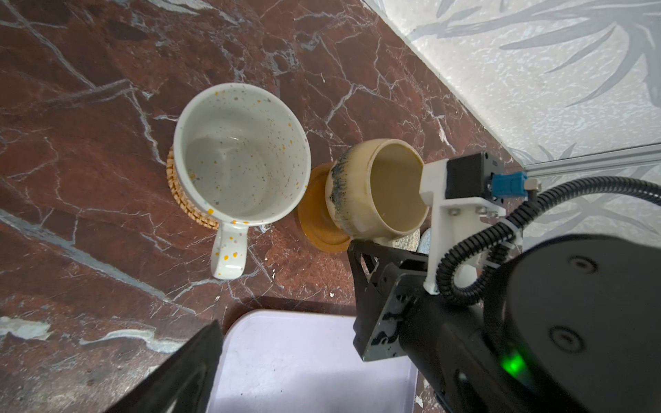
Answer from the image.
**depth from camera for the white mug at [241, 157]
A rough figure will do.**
0.23 m

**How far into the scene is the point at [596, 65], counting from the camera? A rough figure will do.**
0.43 m

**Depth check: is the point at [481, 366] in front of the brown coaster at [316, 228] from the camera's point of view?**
yes

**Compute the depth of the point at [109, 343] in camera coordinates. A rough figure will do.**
0.19 m

